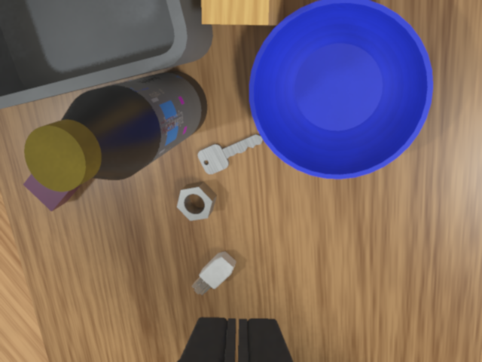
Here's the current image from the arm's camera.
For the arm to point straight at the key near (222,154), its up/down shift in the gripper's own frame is 51mm up.
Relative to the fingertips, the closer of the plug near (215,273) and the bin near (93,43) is the plug.
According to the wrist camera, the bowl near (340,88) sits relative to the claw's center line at 96mm up.
